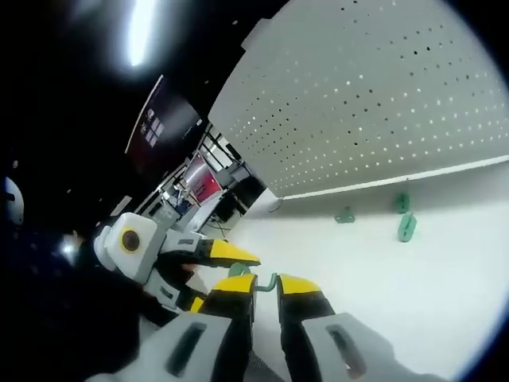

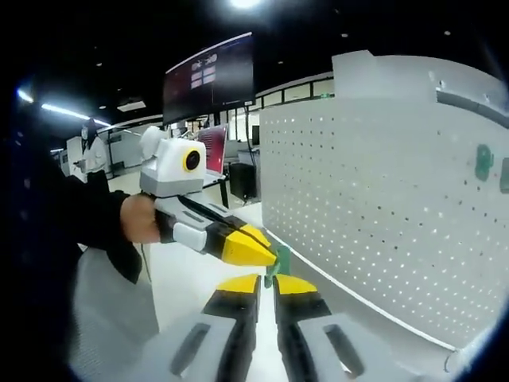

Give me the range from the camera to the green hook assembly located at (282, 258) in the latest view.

144 millimeters

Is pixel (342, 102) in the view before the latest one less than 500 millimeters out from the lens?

Yes

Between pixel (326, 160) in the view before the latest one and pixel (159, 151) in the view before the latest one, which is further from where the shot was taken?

Pixel (159, 151) in the view before the latest one

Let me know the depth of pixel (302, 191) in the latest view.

364 millimeters

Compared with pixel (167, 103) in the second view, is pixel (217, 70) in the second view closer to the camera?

Yes

